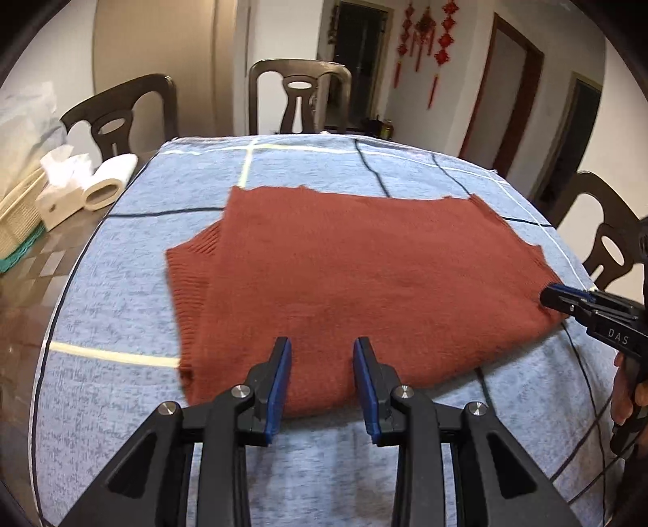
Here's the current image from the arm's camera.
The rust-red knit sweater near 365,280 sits 16 cm from the camera.
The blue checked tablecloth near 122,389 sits 10 cm from the camera.
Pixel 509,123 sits 178 cm from the camera.
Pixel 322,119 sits 274 cm from the camera.
